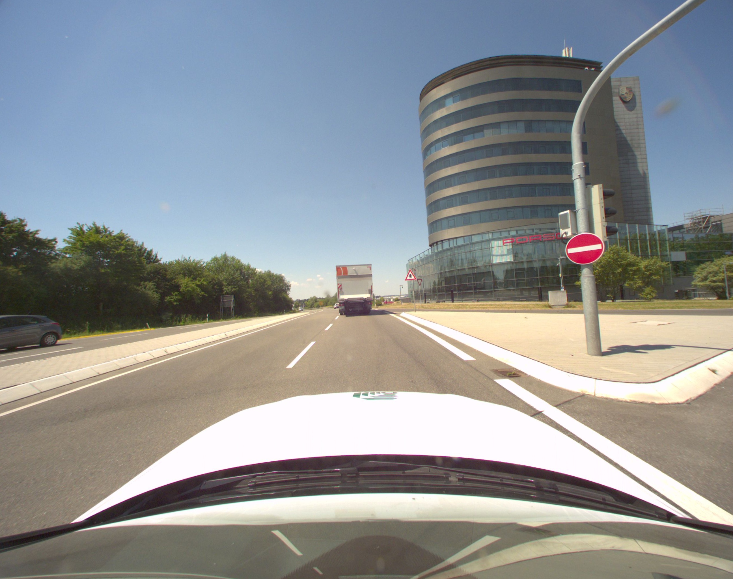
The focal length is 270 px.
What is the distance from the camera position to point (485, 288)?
36614 mm

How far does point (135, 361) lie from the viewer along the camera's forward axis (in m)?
6.71

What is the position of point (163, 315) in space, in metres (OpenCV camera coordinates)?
(-27.21, 3.60, 35.76)

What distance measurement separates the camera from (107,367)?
5996mm

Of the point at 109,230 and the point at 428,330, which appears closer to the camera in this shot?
the point at 428,330

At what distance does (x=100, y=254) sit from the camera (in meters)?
27.7

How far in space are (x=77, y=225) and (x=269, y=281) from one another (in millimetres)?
38152

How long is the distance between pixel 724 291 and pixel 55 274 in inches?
2882

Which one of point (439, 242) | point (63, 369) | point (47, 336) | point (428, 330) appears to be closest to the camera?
point (63, 369)

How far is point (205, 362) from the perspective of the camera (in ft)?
21.8

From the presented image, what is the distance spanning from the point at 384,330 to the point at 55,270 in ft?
102

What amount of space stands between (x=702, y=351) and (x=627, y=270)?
2974 centimetres

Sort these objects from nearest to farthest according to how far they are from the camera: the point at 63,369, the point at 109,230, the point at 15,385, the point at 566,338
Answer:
the point at 15,385
the point at 63,369
the point at 566,338
the point at 109,230

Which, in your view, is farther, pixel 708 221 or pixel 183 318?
pixel 708 221

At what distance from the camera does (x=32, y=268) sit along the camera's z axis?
2482 cm

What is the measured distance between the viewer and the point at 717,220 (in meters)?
49.2

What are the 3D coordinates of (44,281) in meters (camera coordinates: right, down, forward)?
(-28.99, -0.59, 24.28)

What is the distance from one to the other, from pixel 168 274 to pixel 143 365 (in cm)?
3782

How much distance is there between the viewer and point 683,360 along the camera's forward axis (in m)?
4.84

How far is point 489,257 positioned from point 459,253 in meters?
4.18

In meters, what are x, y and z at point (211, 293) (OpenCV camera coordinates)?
(-25.63, 0.95, 43.89)

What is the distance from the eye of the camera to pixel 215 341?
10.3 meters

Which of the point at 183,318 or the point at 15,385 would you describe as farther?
the point at 183,318
